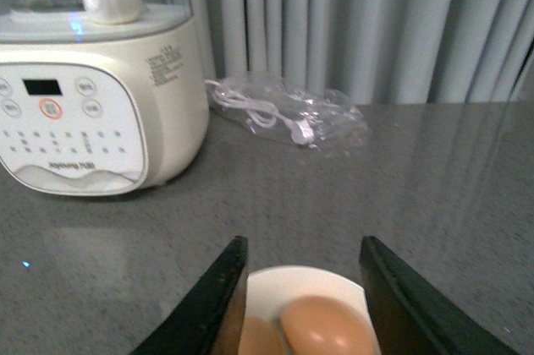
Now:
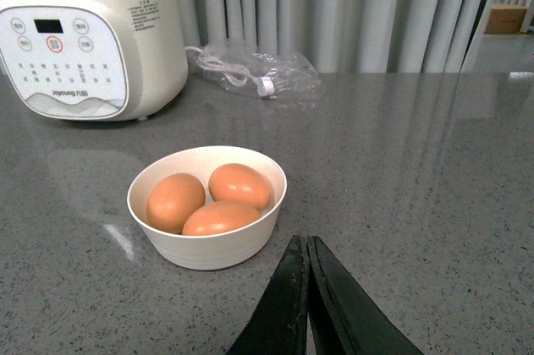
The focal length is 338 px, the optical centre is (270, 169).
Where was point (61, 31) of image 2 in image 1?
[59, 93]
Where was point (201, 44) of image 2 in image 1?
[218, 73]
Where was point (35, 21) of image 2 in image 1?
[25, 81]
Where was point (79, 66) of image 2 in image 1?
[84, 134]
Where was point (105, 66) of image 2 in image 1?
[117, 133]
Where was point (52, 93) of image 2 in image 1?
[48, 165]
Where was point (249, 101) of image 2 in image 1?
[283, 151]
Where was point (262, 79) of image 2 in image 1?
[299, 124]
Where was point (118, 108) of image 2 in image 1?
[134, 181]
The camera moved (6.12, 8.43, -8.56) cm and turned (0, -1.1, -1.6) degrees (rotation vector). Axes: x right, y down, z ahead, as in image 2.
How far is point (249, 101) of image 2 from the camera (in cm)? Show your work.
In image 1: (283, 151)
Lens distortion: small
Without the rotation = (283, 151) rotated by (0, 1.1, 1.6) degrees = (290, 151)
Disparity in y = 151 - 101 = 50 px
Pixels from centre = 151 - 169 = -18 px
Depth = (focal length · move down - pixels from centre · move ahead) / disparity = (338 · 8.43 - (-18) · (-8.56)) / 50 = (2849.34 - 154.08) / 50 = 2695.26 / 50 = 53.9 cm
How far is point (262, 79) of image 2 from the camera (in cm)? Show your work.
In image 1: (299, 124)
Lens distortion: small
Without the rotation = (299, 124) rotated by (0, 1.1, 1.6) degrees = (307, 125)
Disparity in y = 125 - 79 = 46 px
Pixels from centre = 125 - 169 = -44 px
Depth = (focal length · move down - pixels from centre · move ahead) / disparity = (338 · 8.43 - (-44) · (-8.56)) / 46 = (2849.34 - 376.64) / 46 = 2472.7 / 46 = 53.8 cm
